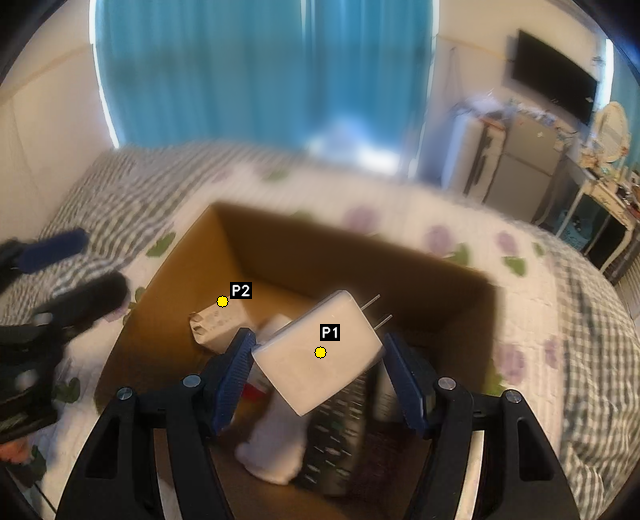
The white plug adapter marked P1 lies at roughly 11 cm from the camera.
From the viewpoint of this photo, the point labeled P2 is 19 cm away.
